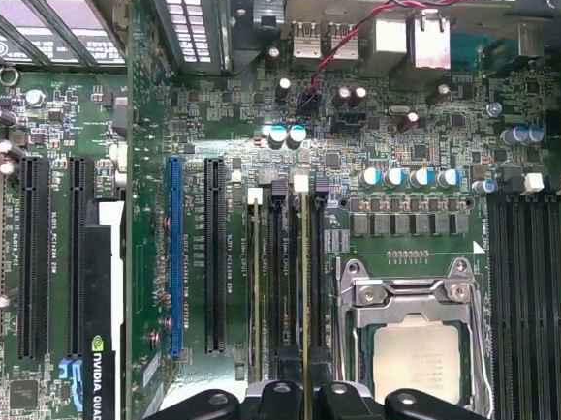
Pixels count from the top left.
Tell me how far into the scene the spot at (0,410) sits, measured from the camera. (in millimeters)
170
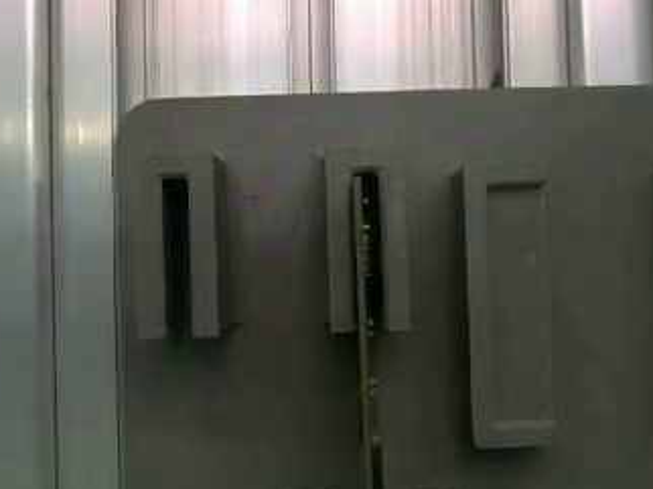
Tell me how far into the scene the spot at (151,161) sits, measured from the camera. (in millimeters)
151
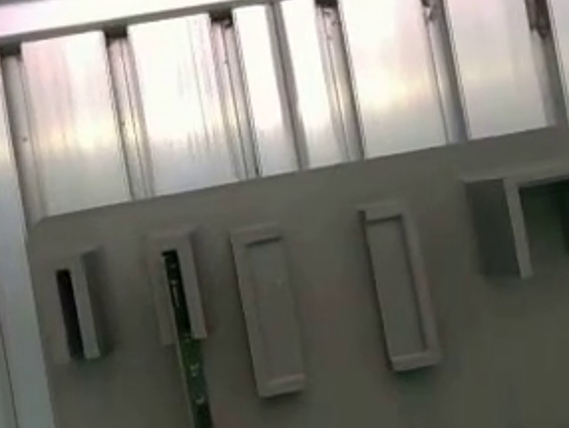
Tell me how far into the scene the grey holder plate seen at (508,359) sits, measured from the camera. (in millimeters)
290
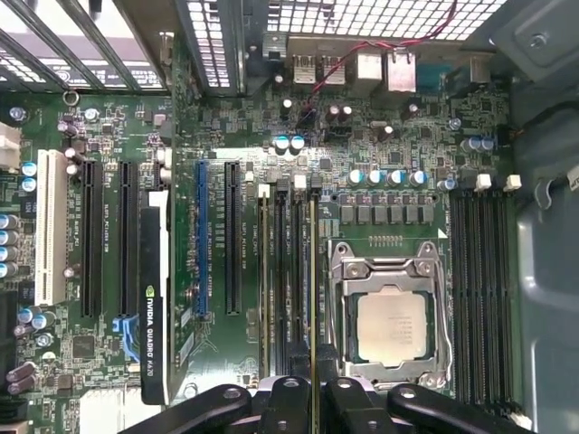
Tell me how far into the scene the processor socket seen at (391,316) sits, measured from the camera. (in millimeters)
218
